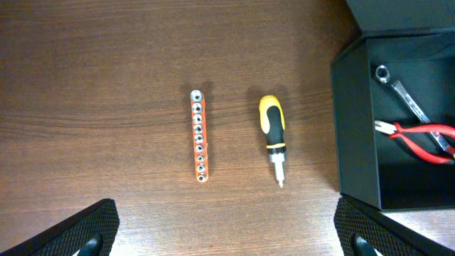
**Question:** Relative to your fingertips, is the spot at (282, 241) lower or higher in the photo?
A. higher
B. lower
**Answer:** B.

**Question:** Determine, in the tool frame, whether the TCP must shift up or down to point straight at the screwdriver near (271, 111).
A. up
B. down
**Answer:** B.

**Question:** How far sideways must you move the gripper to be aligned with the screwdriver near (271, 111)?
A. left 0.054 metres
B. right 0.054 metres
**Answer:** B.

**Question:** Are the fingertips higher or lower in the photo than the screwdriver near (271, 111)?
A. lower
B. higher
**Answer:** A.

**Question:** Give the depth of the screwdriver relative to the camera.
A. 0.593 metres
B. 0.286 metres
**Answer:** B.

